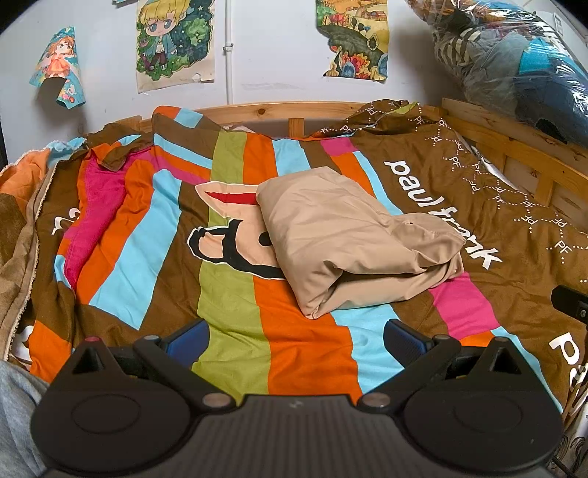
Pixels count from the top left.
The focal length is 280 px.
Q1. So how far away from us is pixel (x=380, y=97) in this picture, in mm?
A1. 821 mm

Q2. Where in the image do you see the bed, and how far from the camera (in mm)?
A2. (x=515, y=146), 530 mm

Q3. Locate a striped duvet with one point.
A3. (x=228, y=294)

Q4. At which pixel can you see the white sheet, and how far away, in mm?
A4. No white sheet in view

